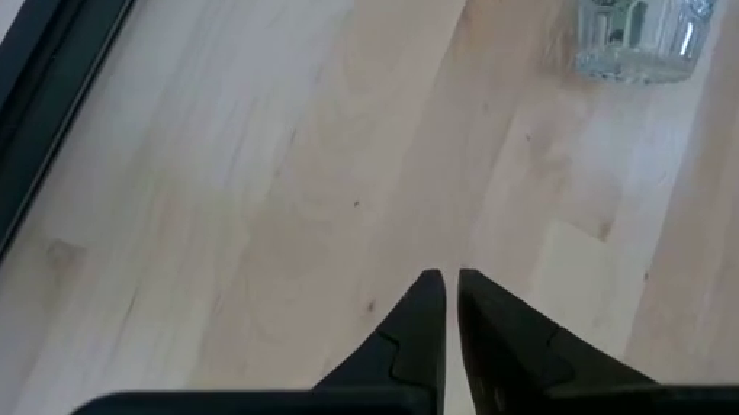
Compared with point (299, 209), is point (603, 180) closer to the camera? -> no
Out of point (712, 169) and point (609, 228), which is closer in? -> point (609, 228)
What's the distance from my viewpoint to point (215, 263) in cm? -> 17.3
